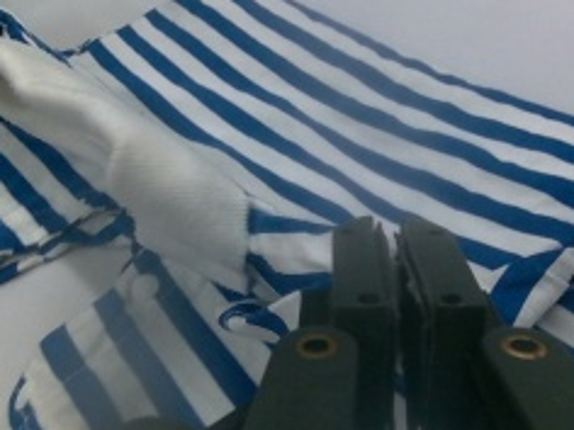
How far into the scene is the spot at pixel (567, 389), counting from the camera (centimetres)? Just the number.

5.7

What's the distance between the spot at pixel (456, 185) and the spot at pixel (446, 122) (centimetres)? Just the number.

3.7

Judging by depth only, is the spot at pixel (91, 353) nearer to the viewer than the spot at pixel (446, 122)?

Yes

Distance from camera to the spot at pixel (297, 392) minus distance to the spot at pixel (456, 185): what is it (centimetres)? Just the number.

-13.6

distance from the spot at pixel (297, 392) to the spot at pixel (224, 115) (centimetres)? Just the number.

20.2

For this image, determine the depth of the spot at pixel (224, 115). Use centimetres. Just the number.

24.9

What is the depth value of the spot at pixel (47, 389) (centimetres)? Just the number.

16.6

